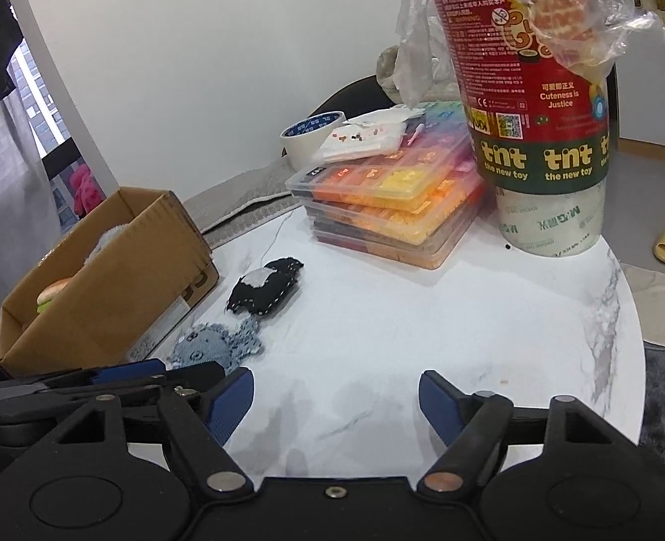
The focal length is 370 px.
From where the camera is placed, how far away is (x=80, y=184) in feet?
4.98

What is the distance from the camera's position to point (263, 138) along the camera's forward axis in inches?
36.51

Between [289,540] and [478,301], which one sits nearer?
[289,540]

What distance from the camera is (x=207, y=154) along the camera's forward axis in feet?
2.70

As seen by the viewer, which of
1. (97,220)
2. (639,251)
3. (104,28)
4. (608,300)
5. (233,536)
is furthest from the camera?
(639,251)

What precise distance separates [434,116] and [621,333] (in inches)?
9.64

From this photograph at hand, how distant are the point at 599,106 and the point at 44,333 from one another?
39.0cm

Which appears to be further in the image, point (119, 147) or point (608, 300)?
point (119, 147)

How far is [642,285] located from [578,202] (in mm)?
1095

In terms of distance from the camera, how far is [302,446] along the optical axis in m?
0.18

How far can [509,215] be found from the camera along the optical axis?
230mm

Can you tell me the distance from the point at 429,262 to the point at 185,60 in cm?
78.8

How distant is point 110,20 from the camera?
55.2cm

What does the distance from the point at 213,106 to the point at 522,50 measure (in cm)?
81.5

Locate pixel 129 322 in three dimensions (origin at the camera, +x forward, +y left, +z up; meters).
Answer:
(0.260, 0.161, -0.040)

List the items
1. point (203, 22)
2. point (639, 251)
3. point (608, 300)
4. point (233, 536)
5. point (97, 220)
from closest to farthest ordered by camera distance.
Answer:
point (233, 536) < point (608, 300) < point (97, 220) < point (203, 22) < point (639, 251)

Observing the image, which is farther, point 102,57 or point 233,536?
point 102,57

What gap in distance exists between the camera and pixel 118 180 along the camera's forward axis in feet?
2.23

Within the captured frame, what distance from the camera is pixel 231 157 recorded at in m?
0.87

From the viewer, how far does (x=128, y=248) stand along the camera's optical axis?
25.5 cm

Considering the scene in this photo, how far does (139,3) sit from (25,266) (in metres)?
1.52

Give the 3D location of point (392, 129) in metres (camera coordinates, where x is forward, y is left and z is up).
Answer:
(0.298, -0.051, 0.121)

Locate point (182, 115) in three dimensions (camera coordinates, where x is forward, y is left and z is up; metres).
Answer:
(0.750, 0.346, 0.360)
